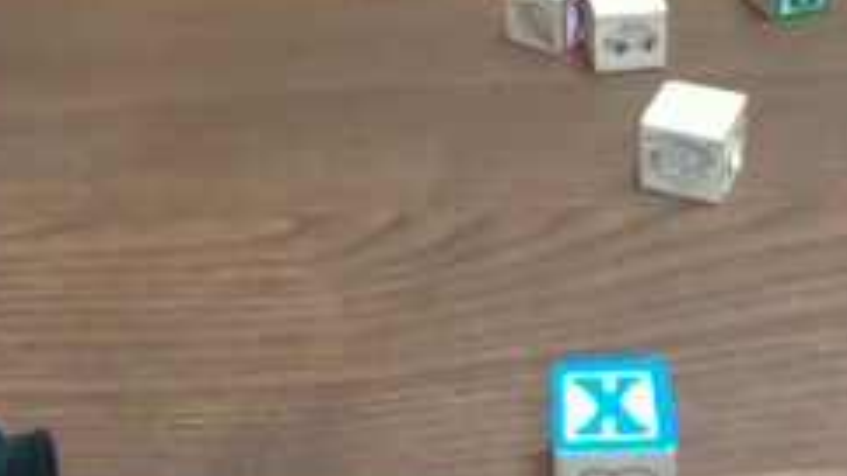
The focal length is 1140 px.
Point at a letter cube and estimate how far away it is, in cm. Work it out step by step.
Location: (610, 393)
Edges: (554, 446), (677, 446)
Apparent size = 677 − 554 = 123 px
Real size ≈ 2.9 cm
Distance = focal length × real size ÷ apparent size = 1140 × 2.9 ÷ 123 = 26.9 cm
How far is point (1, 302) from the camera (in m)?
0.362
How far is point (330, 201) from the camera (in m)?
0.405
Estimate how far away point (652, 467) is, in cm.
27.0
